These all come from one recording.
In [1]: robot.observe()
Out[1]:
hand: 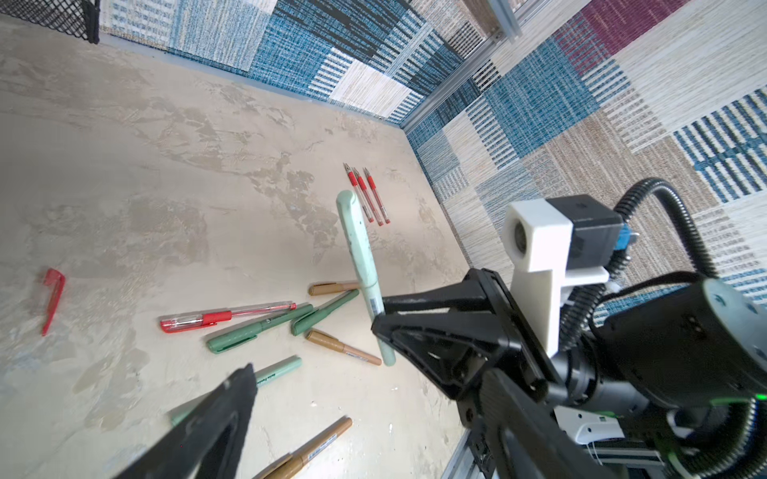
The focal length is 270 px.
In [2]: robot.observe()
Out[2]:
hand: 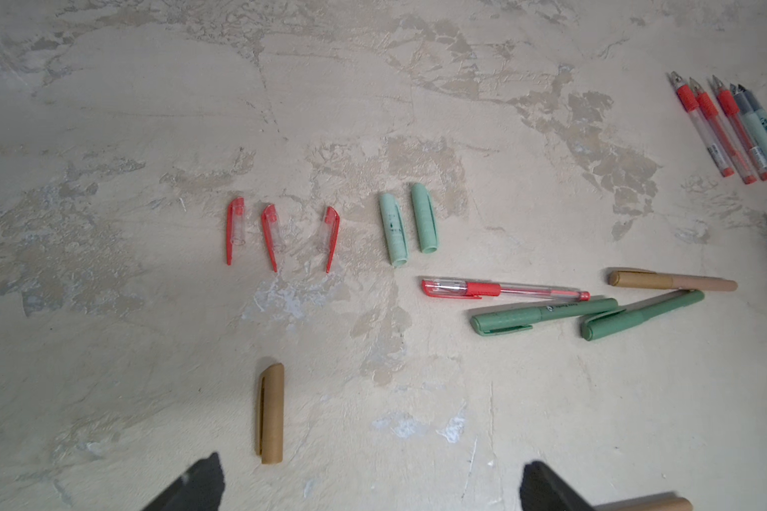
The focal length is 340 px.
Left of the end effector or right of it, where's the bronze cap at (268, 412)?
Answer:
left
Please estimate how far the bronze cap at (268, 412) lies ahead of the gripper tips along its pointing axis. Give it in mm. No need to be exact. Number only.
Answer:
101
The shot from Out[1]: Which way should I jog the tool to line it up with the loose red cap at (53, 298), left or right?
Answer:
left
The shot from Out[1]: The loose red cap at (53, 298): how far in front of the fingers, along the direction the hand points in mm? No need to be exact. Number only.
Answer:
123
